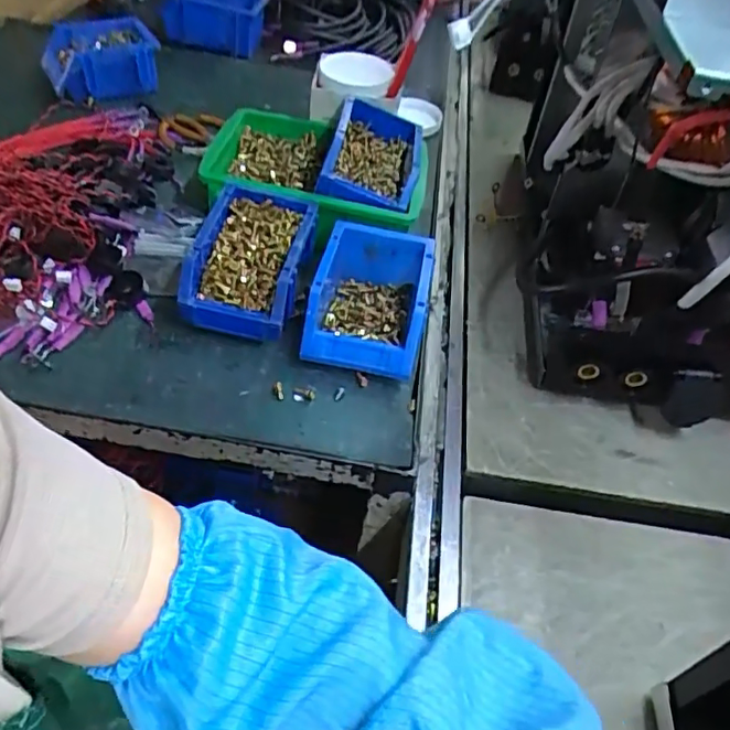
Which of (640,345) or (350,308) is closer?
(640,345)

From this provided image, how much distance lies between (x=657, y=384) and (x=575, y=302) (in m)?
0.13

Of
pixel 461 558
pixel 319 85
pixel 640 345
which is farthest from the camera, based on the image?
pixel 319 85

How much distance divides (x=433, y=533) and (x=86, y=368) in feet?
1.15

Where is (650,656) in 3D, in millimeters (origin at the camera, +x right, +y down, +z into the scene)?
(215, 220, 465)

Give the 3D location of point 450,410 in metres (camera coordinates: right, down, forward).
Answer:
(0.085, 0.046, 0.614)

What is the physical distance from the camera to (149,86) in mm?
862

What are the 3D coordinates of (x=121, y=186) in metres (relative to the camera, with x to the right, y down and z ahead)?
(-0.279, -0.205, 0.708)

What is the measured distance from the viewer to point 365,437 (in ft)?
1.80

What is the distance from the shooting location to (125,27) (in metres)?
0.87

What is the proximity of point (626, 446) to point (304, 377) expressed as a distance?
32.2cm

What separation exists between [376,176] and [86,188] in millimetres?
324

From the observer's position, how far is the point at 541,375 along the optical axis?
2.060ft

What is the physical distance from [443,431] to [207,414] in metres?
0.22

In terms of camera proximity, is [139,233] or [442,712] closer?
[442,712]

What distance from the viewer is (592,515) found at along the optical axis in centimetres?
54.5

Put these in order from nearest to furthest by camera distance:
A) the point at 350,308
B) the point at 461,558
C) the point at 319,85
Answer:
the point at 461,558 → the point at 350,308 → the point at 319,85

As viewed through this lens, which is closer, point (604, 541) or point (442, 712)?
point (442, 712)

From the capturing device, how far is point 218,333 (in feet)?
1.97

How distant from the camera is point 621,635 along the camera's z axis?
0.47m

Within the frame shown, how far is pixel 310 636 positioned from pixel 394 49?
1217mm

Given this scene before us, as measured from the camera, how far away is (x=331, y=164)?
68.0 cm

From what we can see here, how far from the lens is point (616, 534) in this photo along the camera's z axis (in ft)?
1.75
